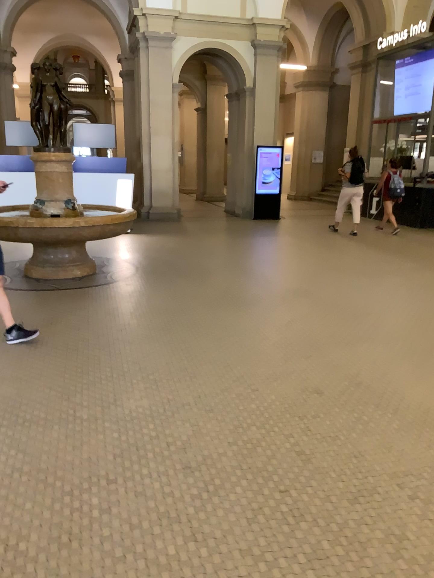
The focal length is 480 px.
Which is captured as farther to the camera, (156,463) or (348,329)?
(348,329)

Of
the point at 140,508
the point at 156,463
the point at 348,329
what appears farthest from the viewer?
the point at 348,329

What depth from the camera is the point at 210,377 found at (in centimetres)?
332

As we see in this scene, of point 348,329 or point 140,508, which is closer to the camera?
point 140,508

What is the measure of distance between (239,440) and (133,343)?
159 centimetres

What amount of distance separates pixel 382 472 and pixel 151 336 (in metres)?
2.24

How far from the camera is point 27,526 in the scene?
197 centimetres

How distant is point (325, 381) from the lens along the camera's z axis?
3.26 metres

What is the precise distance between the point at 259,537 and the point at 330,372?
166 cm

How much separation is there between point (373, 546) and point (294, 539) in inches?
12.0

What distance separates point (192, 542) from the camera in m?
1.88

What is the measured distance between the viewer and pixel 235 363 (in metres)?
3.54

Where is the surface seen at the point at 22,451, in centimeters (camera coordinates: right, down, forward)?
(-98, 83, 244)

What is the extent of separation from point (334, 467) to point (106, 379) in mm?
1618

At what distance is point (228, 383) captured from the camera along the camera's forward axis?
10.6ft

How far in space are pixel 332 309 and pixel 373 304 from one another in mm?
495

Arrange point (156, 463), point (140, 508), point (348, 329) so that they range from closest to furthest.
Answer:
1. point (140, 508)
2. point (156, 463)
3. point (348, 329)

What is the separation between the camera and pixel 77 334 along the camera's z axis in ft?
13.4

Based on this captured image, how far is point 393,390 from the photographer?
3139 millimetres

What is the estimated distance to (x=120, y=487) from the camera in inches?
86.1

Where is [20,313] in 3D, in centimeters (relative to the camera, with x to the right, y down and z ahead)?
(-187, 25, 458)

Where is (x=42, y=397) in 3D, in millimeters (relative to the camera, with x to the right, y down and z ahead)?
(-1078, 679, 2984)
